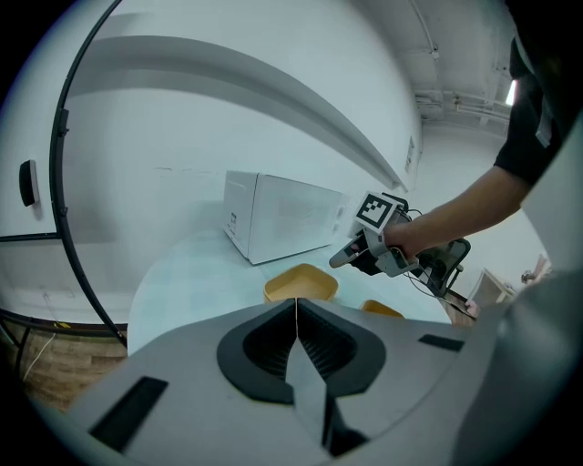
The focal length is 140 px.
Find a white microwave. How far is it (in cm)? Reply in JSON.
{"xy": [274, 217], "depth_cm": 36.0}
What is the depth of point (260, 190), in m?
0.305
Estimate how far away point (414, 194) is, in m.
2.190
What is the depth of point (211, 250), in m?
0.408
